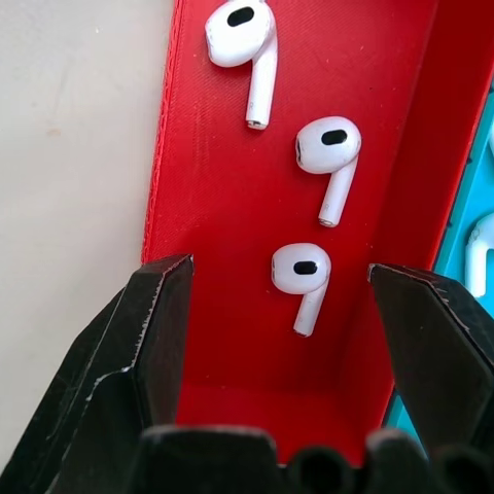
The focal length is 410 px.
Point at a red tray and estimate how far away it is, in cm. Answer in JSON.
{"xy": [404, 67], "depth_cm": 11.8}
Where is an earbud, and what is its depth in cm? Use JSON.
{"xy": [302, 267], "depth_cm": 12.0}
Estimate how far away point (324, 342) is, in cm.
13.9
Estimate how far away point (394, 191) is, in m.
0.12
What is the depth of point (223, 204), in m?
0.12
